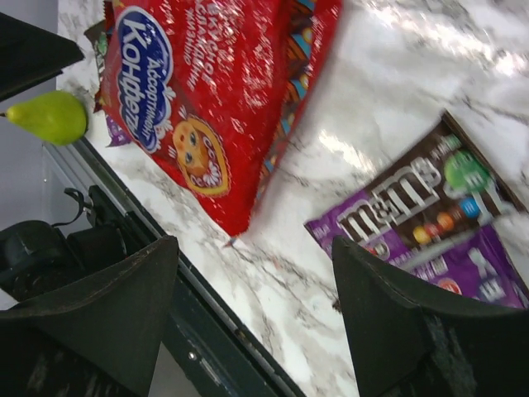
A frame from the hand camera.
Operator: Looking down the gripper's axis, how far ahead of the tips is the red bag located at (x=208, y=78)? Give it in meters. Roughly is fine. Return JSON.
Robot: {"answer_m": 0.13}
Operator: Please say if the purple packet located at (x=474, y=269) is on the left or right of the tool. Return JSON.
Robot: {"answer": "right"}
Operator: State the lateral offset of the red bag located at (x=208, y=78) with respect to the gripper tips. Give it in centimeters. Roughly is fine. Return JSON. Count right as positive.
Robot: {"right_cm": -3}
